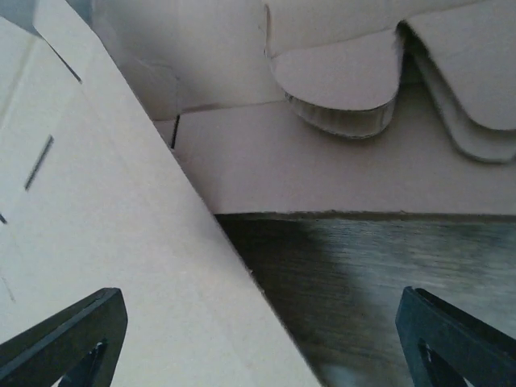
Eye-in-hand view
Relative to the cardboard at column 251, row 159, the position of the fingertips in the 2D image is lower.
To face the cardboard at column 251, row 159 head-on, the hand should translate 0.4 cm left and 3.1 cm up.
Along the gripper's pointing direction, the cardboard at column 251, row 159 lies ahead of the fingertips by 4.7 cm.
